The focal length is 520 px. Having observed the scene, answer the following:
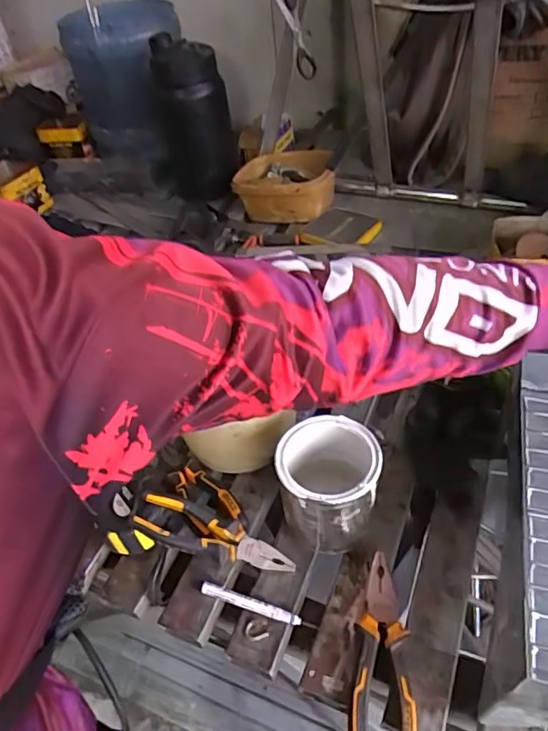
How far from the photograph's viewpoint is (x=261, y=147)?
1.134 m

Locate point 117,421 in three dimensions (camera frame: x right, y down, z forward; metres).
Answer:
(-0.076, 0.027, 0.252)

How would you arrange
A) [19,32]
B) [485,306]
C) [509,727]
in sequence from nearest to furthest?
[485,306] → [509,727] → [19,32]

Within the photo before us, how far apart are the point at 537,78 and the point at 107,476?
0.994m

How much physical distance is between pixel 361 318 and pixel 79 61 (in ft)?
3.607

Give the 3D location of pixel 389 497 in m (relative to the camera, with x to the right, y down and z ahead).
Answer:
(0.129, 0.149, 0.582)

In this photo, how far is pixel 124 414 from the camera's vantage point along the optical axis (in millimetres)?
254

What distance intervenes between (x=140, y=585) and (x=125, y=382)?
37.7 cm

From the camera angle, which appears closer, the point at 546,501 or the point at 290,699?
the point at 546,501

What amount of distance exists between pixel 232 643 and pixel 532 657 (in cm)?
27.7

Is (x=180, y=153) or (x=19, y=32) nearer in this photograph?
(x=180, y=153)

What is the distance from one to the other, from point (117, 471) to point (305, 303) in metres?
0.148

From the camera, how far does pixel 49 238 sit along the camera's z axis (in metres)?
0.221

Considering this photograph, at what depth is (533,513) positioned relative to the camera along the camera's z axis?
394 mm

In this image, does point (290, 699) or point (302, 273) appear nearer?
point (302, 273)

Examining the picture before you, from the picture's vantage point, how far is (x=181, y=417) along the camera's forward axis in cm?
27.8

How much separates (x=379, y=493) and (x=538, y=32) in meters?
0.733

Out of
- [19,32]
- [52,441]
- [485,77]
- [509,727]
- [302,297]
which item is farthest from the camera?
[19,32]

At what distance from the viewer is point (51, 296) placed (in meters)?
0.215

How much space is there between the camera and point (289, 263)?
0.331 meters

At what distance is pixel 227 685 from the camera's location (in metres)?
1.073

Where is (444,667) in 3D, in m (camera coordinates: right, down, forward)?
(0.153, 0.271, 0.458)

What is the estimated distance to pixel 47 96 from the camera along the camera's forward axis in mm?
1272
